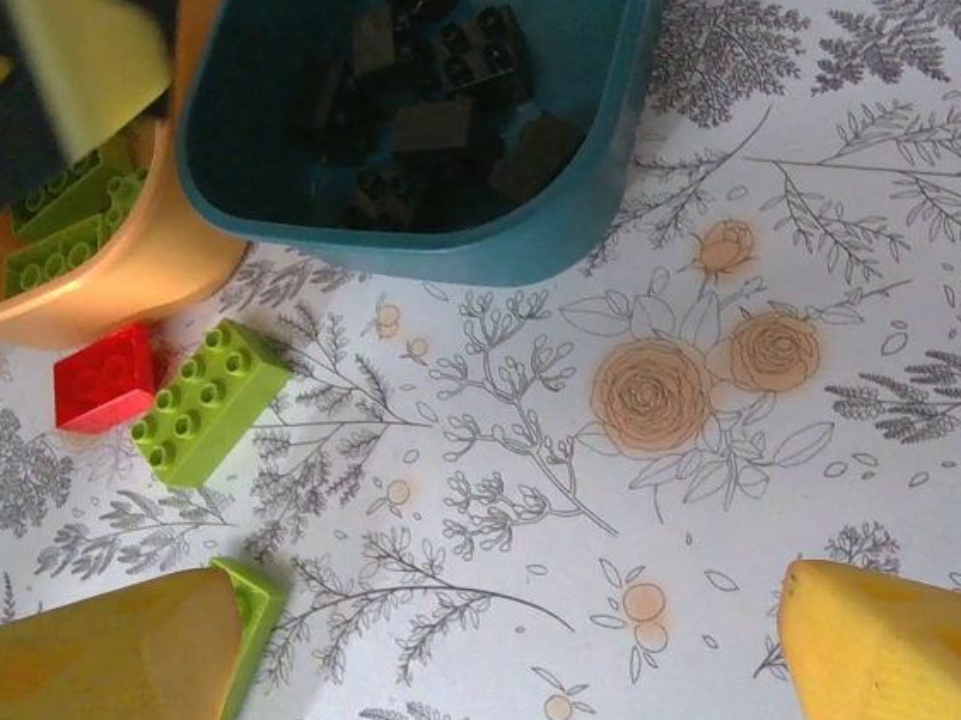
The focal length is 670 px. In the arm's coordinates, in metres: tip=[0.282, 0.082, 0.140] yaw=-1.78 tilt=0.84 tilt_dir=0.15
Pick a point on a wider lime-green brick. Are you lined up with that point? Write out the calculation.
Wider lime-green brick: at (74, 197)
Spot straight below the gripper: (657, 583)
Gap right in the image ≈ -0.258 m
Gap up in the image ≈ 0.178 m
Image right, in the arm's axes = (cos(yaw), sin(yaw)) = (cos(-1.78), sin(-1.78)) = (-0.208, -0.978)
Image up, in the arm's axes = (-sin(yaw), cos(yaw)) = (0.978, -0.208)
Move = gap right × image right + gap up × image up = -0.258 × (-0.208, -0.978) + 0.178 × (0.978, -0.208) = (0.228, 0.215) m
Goal = tip + move = (0.282, 0.082) + (0.228, 0.215) = (0.510, 0.297) m
Distance to move = √(0.228² + 0.215²) = 0.313 m
Lined up (within 0.02 m)? 0.313 ≥ 0.02, so no
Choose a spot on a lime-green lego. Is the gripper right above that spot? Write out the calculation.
Lime-green lego: at (232, 379)
Spot straight below the gripper: (657, 583)
Gap right in the image ≈ -0.154 m
Gap up in the image ≈ 0.077 m
Image right, in the arm's axes = (cos(yaw), sin(yaw)) = (cos(-1.78), sin(-1.78)) = (-0.208, -0.978)
Image up, in the arm's axes = (-sin(yaw), cos(yaw)) = (0.978, -0.208)
Move = gap right × image right + gap up × image up = -0.154 × (-0.208, -0.978) + 0.077 × (0.978, -0.208) = (0.107, 0.135) m
Goal = tip + move = (0.282, 0.082) + (0.107, 0.135) = (0.389, 0.217) m
Distance to move = √(0.107² + 0.135²) = 0.172 m
Lined up (within 0.02 m)? 0.172 ≥ 0.02, so no
